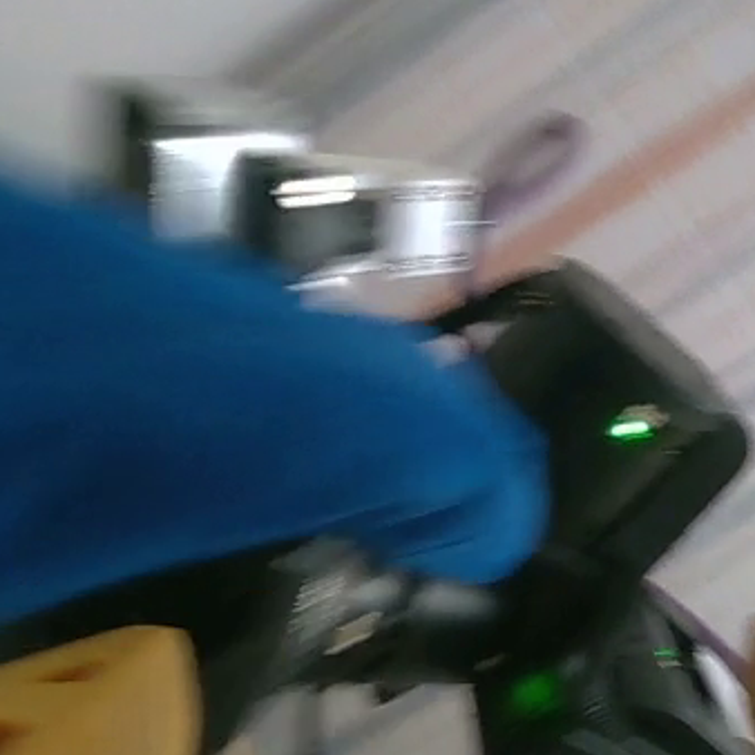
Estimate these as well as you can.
* **hand-frame displacement to the blue cloth at <21, 405>:** Left: 5.5 cm, up: 1.7 cm and forward: 2.4 cm.
